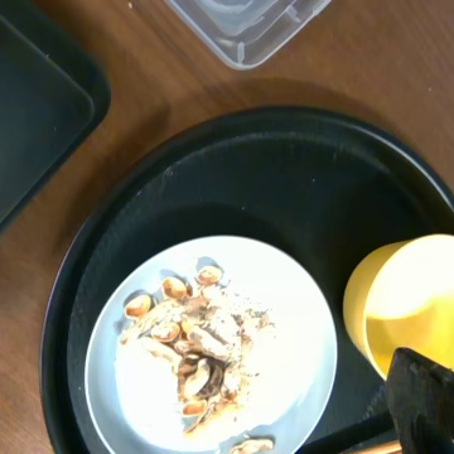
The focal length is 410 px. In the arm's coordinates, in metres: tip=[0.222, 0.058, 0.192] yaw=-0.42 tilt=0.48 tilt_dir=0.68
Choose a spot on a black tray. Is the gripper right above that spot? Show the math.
Black tray: at (290, 177)
Where the gripper would land: (125, 266)
Error right in the picture ~ 0.126 m
Error up in the picture ~ 0.067 m
Picture right, in the arm's axes = (cos(yaw), sin(yaw)) = (cos(-0.42), sin(-0.42)) = (0.913, -0.408)
Picture up, in the arm's axes = (-sin(yaw), cos(yaw)) = (0.408, 0.913)
Move = error right * picture right + error up * picture up = 0.126 * (0.913, -0.408) + 0.067 * (0.408, 0.913) = (0.142, 0.010) m
Goal = tip + move = (0.222, 0.058) + (0.142, 0.010) = (0.364, 0.068) m
Distance to move = sqrt(0.142**2 + 0.010**2) = 0.142 m
Lined up (within 0.02 m)? 0.142 >= 0.02, so no
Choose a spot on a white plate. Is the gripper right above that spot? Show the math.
White plate: at (136, 421)
Where the gripper would land: (125, 266)
Error right in the picture ~ 0.009 m
Error up in the picture ~ -0.114 m
Picture right, in the arm's axes = (cos(yaw), sin(yaw)) = (cos(-0.42), sin(-0.42)) = (0.913, -0.408)
Picture up, in the arm's axes = (-sin(yaw), cos(yaw)) = (0.408, 0.913)
Move = error right * picture right + error up * picture up = 0.009 * (0.913, -0.408) + (-0.114) * (0.408, 0.913) = (-0.038, -0.108) m
Goal = tip + move = (0.222, 0.058) + (-0.038, -0.108) = (0.184, -0.050) m
Distance to move = sqrt((-0.038)**2 + (-0.108)**2) = 0.114 m
Lined up (within 0.02 m)? 0.114 >= 0.02, so no
